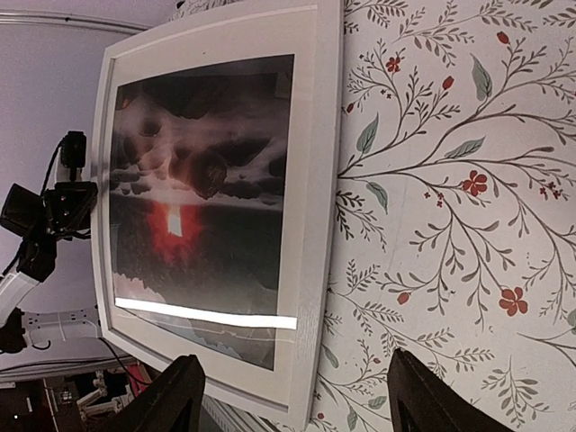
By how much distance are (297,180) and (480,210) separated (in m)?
0.15

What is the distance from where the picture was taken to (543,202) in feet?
0.43

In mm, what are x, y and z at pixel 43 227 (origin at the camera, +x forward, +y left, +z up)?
(372, 383, -20)

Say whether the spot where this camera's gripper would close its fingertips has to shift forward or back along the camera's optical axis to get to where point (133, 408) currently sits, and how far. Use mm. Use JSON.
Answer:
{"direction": "back", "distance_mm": 34}

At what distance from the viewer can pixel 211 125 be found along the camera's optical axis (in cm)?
29.6

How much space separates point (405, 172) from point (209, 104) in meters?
0.21

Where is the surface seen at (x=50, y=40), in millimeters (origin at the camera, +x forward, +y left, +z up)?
(564, 650, 475)

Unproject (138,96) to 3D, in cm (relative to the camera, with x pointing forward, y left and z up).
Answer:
(34.5, 19.6, 15.2)

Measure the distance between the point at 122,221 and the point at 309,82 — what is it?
0.29m

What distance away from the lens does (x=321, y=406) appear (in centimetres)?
26.8

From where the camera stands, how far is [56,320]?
506 millimetres

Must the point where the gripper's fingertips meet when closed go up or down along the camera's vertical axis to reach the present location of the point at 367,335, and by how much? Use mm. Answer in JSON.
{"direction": "down", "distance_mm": 44}

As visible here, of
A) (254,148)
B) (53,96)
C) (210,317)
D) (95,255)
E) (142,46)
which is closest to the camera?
(254,148)

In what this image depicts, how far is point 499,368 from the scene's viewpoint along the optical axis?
146mm

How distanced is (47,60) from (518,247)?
99.3 cm

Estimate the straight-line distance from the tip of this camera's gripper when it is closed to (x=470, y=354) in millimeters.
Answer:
141

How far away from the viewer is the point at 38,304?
641 millimetres

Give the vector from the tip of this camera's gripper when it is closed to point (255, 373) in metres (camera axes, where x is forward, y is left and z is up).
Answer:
(0.207, 0.039, -0.120)

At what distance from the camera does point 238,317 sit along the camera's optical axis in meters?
0.30

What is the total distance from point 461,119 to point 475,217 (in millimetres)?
62

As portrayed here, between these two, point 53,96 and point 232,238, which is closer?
point 232,238

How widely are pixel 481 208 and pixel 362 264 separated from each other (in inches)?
4.01

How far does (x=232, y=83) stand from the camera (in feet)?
0.93

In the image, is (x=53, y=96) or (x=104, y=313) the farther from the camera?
(x=53, y=96)

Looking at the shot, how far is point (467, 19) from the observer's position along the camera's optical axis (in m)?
0.15

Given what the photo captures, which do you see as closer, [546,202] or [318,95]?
[546,202]

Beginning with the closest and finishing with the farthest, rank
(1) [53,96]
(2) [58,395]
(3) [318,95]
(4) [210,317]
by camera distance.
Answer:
(3) [318,95] → (4) [210,317] → (1) [53,96] → (2) [58,395]
